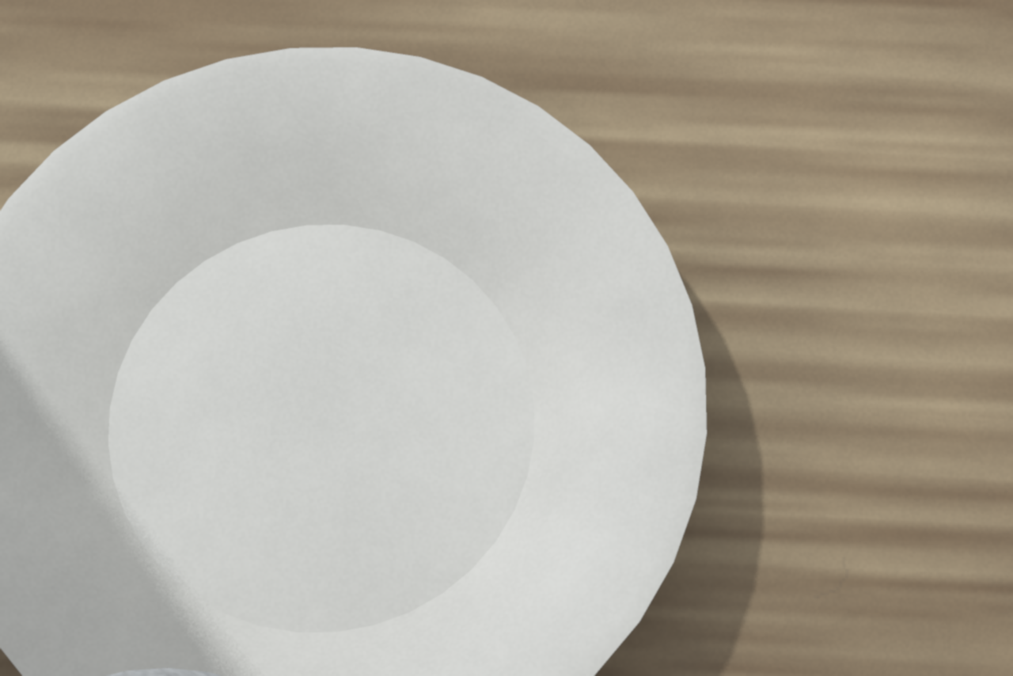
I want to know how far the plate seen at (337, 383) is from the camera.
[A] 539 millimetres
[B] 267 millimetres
A

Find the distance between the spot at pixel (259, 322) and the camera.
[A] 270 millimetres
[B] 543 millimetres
B

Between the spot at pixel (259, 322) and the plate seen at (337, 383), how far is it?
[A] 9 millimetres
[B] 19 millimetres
B

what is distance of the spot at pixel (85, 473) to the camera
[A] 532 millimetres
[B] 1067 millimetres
A

